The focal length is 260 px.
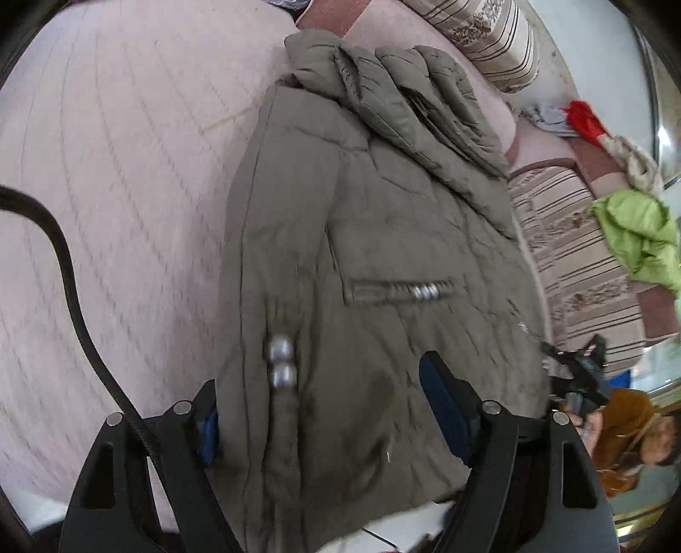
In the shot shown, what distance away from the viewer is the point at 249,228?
0.364ft

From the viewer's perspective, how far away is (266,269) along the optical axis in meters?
0.110

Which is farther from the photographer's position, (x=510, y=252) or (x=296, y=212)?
(x=510, y=252)

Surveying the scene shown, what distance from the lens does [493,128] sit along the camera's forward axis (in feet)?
1.962

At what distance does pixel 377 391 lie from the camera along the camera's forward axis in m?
0.126

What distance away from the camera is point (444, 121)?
25.6 cm

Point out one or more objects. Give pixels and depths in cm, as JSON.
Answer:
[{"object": "pink bed", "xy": [128, 192], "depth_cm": 10.6}]

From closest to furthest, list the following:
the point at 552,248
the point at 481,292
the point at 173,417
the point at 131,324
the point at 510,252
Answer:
the point at 173,417
the point at 131,324
the point at 481,292
the point at 510,252
the point at 552,248

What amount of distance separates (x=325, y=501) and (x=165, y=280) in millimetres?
133

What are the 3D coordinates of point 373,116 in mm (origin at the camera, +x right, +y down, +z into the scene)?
(31, -150, 198)

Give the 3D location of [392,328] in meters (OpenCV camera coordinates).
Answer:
(0.031, 0.025, 0.148)

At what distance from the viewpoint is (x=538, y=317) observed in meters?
0.363

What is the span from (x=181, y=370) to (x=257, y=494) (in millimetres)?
68

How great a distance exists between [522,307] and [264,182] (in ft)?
1.238

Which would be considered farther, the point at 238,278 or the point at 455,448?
the point at 238,278

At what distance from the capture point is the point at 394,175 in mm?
208

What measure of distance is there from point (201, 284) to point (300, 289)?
5.4 cm

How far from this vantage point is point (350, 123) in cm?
19.2
